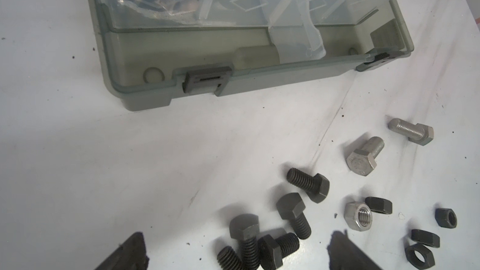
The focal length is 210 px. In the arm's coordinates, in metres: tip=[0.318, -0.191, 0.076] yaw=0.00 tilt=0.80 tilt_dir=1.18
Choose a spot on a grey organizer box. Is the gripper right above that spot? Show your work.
Grey organizer box: at (221, 26)
Where the gripper would land: (203, 222)
Error right in the picture ≈ 0.010 m
Error up in the picture ≈ 0.159 m
Picture right, in the arm's axes = (cos(yaw), sin(yaw)) = (cos(0.00), sin(0.00)) = (1.000, 0.000)
Picture up, in the arm's axes = (-sin(yaw), cos(yaw)) = (0.000, 1.000)
Move = error right · picture right + error up · picture up = 0.010 · (1.000, 0.000) + 0.159 · (0.000, 1.000) = (0.010, 0.159) m
New position = tip + move = (0.318, -0.191) + (0.010, 0.159) = (0.328, -0.032) m
Length of the move = √(0.010² + 0.159²) = 0.159 m
Lined up (within 0.02 m)? 0.159 ≥ 0.02, so no
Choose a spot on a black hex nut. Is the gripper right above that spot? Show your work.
Black hex nut: at (423, 237)
Where the gripper would land: (203, 222)
Error right in the picture ≈ 0.240 m
Error up in the picture ≈ -0.028 m
Picture right, in the arm's axes = (cos(yaw), sin(yaw)) = (cos(0.00), sin(0.00)) = (1.000, 0.000)
Picture up, in the arm's axes = (-sin(yaw), cos(yaw)) = (0.000, 1.000)
Move = error right · picture right + error up · picture up = 0.240 · (1.000, 0.000) + (-0.028) · (0.000, 1.000) = (0.240, -0.028) m
New position = tip + move = (0.318, -0.191) + (0.240, -0.028) = (0.558, -0.219) m
Length of the move = √(0.240² + (-0.028)²) = 0.242 m
Lined up (within 0.02 m)? 0.242 ≥ 0.02, so no
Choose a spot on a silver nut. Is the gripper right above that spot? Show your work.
Silver nut: at (358, 213)
Where the gripper would land: (203, 222)
Error right in the picture ≈ 0.154 m
Error up in the picture ≈ -0.001 m
Picture right, in the arm's axes = (cos(yaw), sin(yaw)) = (cos(0.00), sin(0.00)) = (1.000, 0.000)
Picture up, in the arm's axes = (-sin(yaw), cos(yaw)) = (0.000, 1.000)
Move = error right · picture right + error up · picture up = 0.154 · (1.000, 0.000) + (-0.001) · (0.000, 1.000) = (0.154, -0.001) m
New position = tip + move = (0.318, -0.191) + (0.154, -0.001) = (0.472, -0.192) m
Length of the move = √(0.154² + (-0.001)²) = 0.154 m
Lined up (within 0.02 m)? 0.154 ≥ 0.02, so no
